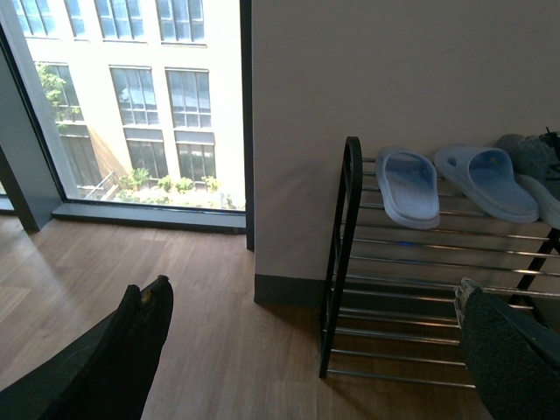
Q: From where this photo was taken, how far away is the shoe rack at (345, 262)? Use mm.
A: 603 millimeters
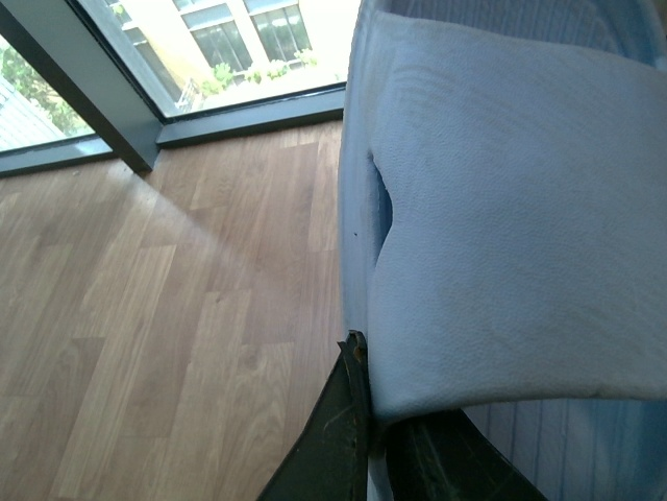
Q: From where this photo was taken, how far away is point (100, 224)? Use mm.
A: 1047 millimeters
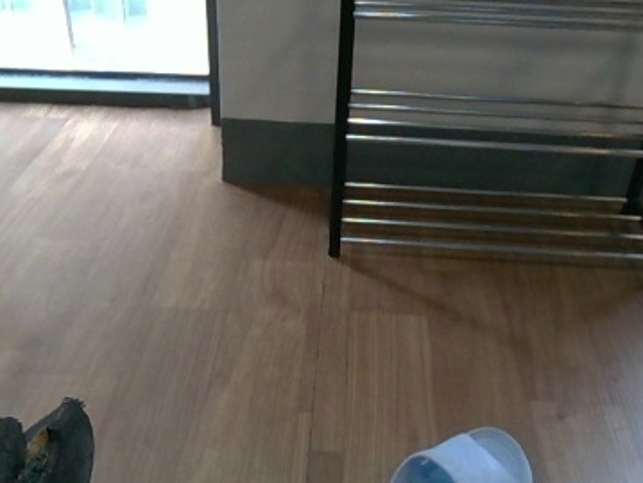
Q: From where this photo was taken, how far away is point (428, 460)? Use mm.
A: 646 millimeters
